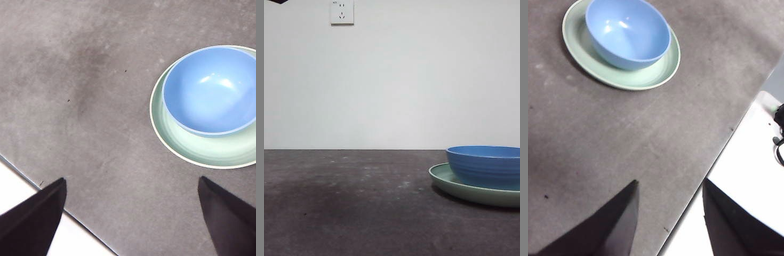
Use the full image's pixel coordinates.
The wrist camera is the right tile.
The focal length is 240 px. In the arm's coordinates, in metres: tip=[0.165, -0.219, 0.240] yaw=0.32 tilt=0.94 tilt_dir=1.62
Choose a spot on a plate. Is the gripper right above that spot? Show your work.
Plate: pixel (657, 74)
Spot straight below the gripper: (613, 238)
Offset right in the picture ≈ 0.043 m
Offset up in the picture ≈ 0.267 m
Picture right, in the arm's axes = (cos(yaw), sin(yaw)) = (cos(0.32), sin(0.32)) = (0.949, 0.315)
Picture up, in the arm's axes = (-sin(yaw), cos(yaw)) = (-0.315, 0.949)
Move = offset right * picture right + offset up * picture up = 0.043 * (0.949, 0.315) + 0.267 * (-0.315, 0.949) = (-0.043, 0.267) m
New position = tip + move = (0.165, -0.219) + (-0.043, 0.267) = (0.122, 0.048) m
Distance to move = sqrt((-0.043)^2 + 0.267^2) = 0.270 m
Lined up (within 0.02 m)? 0.270 >= 0.02, so no
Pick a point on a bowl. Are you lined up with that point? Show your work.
Bowl: pixel (627, 32)
Spot straight below the gripper: (613, 238)
Offset right in the picture ≈ -0.018 m, after correcting for the viewing angle (in raw pixels, the point is right of the landing spot)
Offset up in the picture ≈ 0.341 m
Picture right, in the arm's axes = (cos(yaw), sin(yaw)) = (cos(0.32), sin(0.32)) = (0.949, 0.315)
Picture up, in the arm's axes = (-sin(yaw), cos(yaw)) = (-0.315, 0.949)
Move = offset right * picture right + offset up * picture up = -0.018 * (0.949, 0.315) + 0.341 * (-0.315, 0.949) = (-0.124, 0.318) m
New position = tip + move = (0.165, -0.219) + (-0.124, 0.318) = (0.041, 0.099) m
Distance to move = sqrt((-0.124)^2 + 0.318^2) = 0.341 m
Lined up (within 0.02 m)? 0.341 >= 0.02, so no
